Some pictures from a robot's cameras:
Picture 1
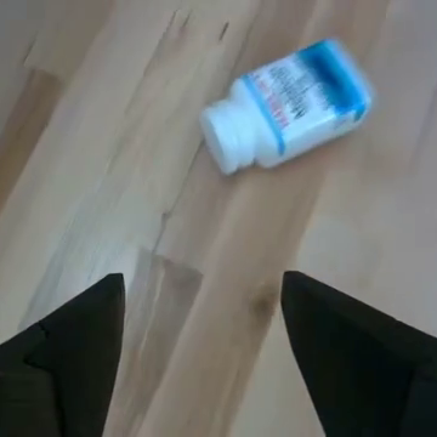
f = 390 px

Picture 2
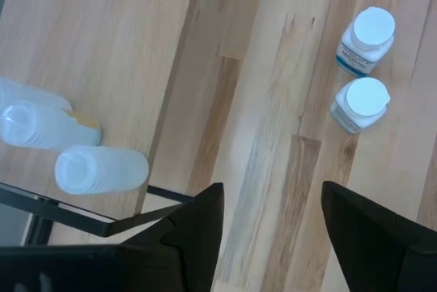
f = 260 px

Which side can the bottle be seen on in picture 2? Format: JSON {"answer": "right"}
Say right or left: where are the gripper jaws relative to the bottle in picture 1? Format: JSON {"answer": "left"}
